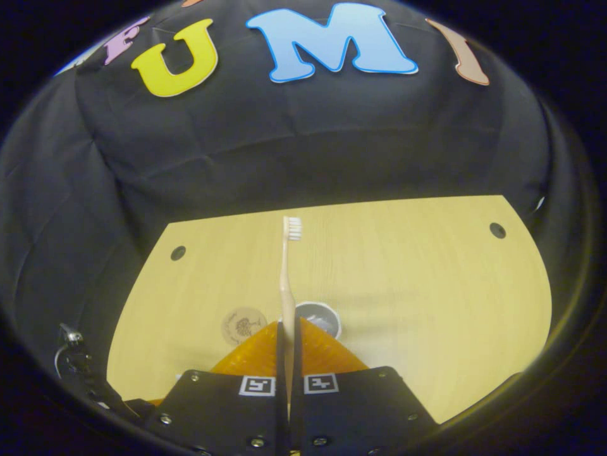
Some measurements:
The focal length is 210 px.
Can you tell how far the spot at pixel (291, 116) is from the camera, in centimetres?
46.4 centimetres.
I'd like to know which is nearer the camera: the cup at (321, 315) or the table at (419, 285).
The cup.
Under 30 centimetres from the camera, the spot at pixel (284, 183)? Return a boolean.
False
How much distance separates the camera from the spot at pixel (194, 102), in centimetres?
42.3 centimetres.
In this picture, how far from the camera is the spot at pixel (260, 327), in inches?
12.4 inches.
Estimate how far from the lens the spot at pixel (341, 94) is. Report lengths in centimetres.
39.5 centimetres.
